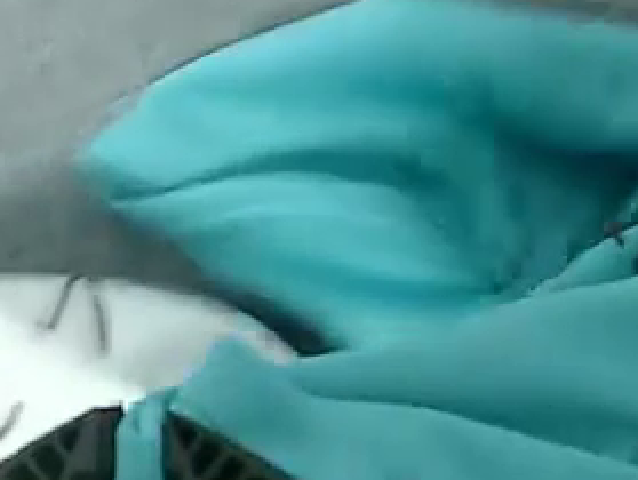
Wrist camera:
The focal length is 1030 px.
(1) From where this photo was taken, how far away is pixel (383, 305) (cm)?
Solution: 27 cm
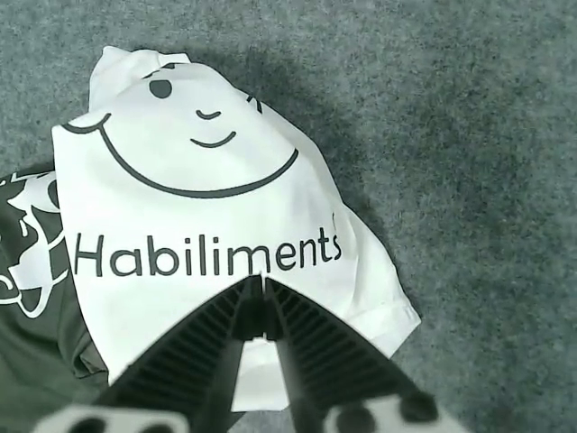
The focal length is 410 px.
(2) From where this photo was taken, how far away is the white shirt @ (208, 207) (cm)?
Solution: 18 cm
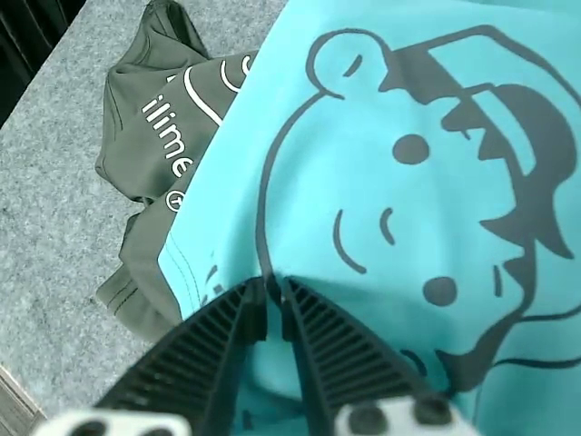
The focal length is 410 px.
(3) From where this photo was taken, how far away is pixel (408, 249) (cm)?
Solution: 12 cm
